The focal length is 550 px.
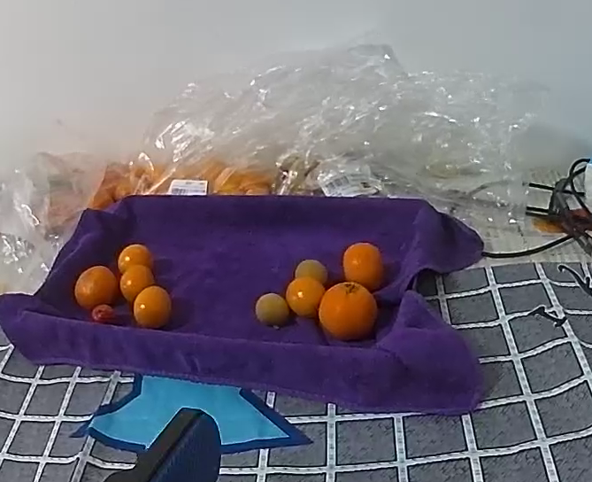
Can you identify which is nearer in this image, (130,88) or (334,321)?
(334,321)

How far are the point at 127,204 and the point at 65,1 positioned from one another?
300 millimetres

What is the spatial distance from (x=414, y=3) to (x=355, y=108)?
0.139 m

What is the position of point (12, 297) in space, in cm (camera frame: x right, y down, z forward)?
(-25.8, 4.5, 44.2)

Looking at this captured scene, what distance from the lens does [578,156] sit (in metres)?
0.607

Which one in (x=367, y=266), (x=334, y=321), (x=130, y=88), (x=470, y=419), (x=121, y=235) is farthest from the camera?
(x=130, y=88)

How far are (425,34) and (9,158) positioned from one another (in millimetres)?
627

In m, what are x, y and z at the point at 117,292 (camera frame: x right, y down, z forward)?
(-0.165, 0.044, 0.478)

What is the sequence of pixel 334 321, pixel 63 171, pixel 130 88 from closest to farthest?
pixel 334 321 → pixel 63 171 → pixel 130 88

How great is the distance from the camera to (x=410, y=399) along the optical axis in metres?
0.329

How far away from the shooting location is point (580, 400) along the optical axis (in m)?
0.294

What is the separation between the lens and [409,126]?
1.827 feet

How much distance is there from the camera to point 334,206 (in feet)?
1.697

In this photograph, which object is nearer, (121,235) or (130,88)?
(121,235)

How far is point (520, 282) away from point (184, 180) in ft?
1.240

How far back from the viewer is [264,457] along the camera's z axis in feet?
1.059

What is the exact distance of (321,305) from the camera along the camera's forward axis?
39.5 cm

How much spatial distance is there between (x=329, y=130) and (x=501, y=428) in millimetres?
378

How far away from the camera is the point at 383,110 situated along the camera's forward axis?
556mm

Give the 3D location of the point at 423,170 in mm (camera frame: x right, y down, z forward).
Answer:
(132, -74, 558)

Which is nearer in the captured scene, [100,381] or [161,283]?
[100,381]

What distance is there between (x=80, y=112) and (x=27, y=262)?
24.8 centimetres

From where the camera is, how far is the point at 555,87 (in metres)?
0.573
